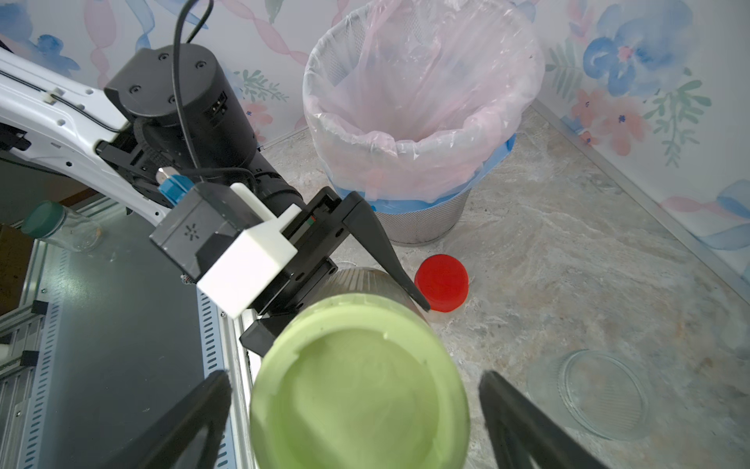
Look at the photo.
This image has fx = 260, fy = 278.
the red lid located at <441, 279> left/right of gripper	right
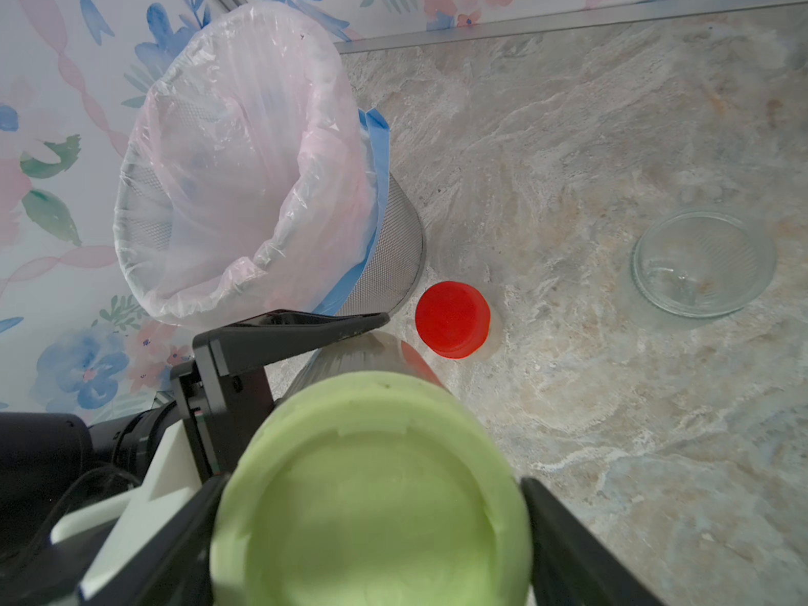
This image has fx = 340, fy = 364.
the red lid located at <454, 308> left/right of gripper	right
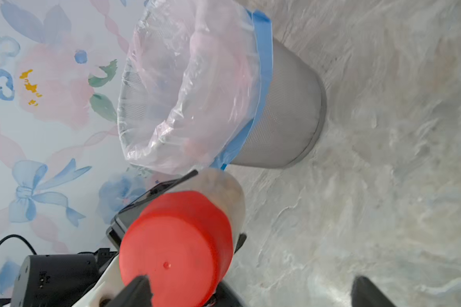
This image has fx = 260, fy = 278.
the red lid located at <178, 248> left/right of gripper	left
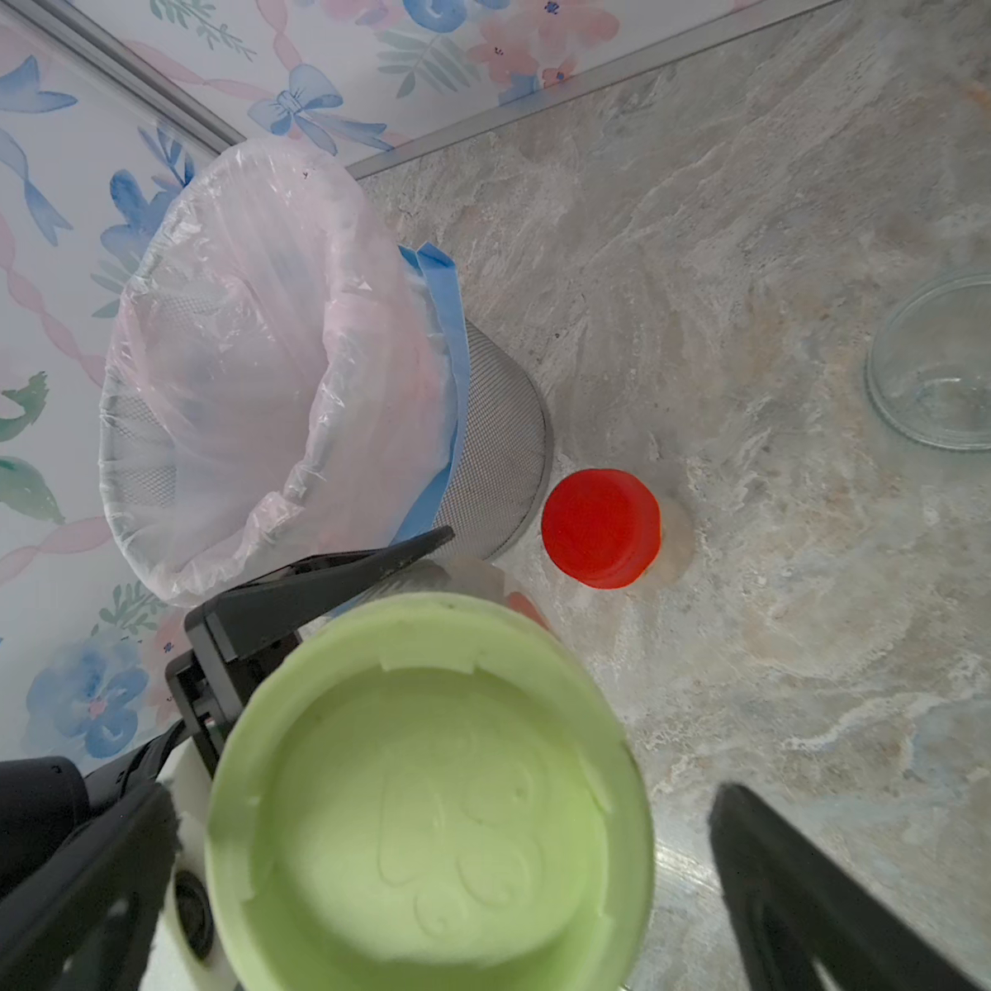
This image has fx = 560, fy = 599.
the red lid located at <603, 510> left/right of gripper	right
